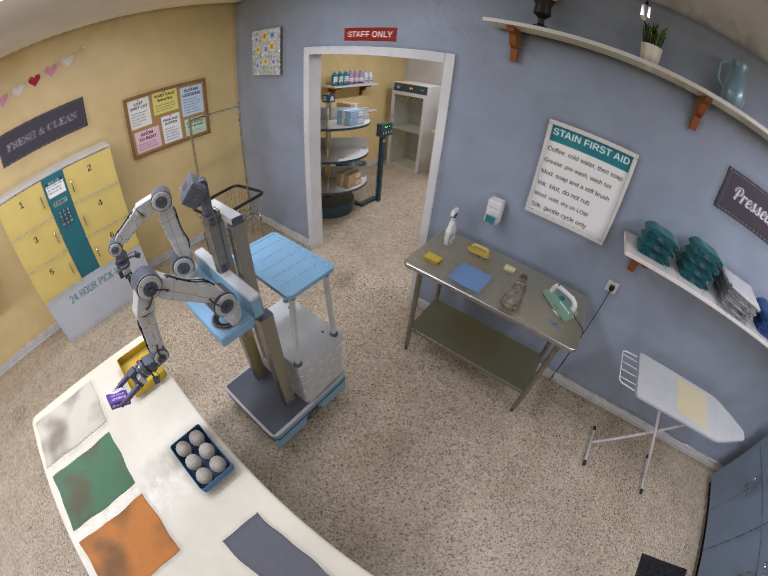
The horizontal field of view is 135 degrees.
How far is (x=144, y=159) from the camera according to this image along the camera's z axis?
2.567 metres

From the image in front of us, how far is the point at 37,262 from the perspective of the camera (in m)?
1.684

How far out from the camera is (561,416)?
2206mm

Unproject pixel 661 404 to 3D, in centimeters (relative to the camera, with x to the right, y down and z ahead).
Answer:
(158.7, 66.6, 130.1)

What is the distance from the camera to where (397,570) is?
4.523ft

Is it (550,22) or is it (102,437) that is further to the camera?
(550,22)

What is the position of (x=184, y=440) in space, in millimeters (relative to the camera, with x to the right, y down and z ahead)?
(-804, 615, 1042)

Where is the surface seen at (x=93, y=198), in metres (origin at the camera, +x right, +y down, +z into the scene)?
(-2.569, -0.791, 1.993)

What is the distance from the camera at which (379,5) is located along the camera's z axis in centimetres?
170.6

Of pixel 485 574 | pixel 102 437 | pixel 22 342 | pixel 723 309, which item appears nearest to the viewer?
pixel 102 437

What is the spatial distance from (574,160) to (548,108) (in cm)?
34.2

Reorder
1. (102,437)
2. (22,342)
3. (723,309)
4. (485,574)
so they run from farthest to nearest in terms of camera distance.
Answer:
(22,342)
(485,574)
(723,309)
(102,437)

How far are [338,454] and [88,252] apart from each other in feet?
9.336

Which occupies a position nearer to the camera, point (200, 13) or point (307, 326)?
point (307, 326)

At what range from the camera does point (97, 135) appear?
1999 mm

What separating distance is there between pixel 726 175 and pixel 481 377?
228.1 centimetres

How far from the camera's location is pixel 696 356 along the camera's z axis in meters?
1.525

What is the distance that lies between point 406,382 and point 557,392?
1299 millimetres

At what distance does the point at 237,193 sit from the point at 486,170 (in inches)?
125.87

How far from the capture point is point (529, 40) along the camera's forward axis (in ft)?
4.443

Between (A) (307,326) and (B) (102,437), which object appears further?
(A) (307,326)

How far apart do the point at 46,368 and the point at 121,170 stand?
7.145ft

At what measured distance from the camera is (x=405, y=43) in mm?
1797
